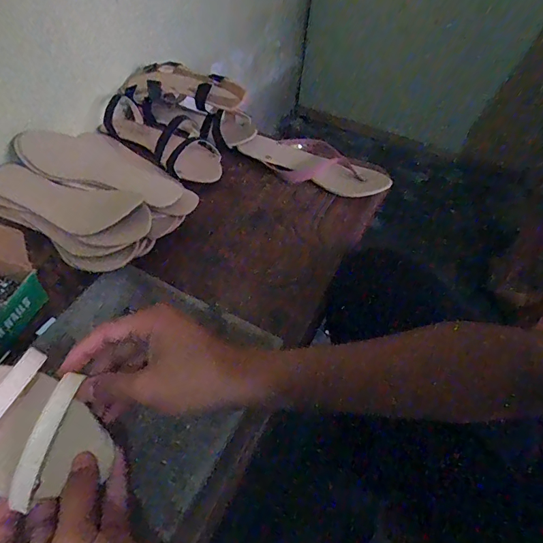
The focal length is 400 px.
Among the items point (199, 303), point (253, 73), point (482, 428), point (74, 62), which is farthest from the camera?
point (253, 73)

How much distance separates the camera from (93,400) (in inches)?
11.87

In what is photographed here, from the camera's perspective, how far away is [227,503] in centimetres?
34.5

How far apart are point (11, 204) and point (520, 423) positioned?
57.5cm

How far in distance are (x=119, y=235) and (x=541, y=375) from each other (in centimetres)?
42.0

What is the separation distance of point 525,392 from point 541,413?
1.8cm

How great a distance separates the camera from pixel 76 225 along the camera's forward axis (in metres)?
0.456

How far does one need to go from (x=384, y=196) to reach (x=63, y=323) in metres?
0.428

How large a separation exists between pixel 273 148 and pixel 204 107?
119mm

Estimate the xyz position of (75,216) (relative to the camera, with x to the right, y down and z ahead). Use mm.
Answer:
(-231, -66, 466)

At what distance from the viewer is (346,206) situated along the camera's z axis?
0.555 meters

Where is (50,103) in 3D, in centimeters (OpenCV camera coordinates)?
(-30.6, -23.2, 54.1)

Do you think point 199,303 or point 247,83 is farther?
point 247,83

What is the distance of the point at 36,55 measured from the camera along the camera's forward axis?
505 mm

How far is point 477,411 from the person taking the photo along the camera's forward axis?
1.132ft

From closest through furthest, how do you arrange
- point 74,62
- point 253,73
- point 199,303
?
point 199,303 → point 74,62 → point 253,73

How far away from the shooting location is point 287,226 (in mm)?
533

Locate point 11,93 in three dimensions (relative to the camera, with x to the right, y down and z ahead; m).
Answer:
(-0.328, -0.225, 0.493)

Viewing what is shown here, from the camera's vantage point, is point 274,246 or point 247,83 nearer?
point 274,246

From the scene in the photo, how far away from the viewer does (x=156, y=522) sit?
31.1 cm

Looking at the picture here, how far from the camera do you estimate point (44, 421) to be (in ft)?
0.917

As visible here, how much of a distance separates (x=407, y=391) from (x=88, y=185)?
1.418 ft
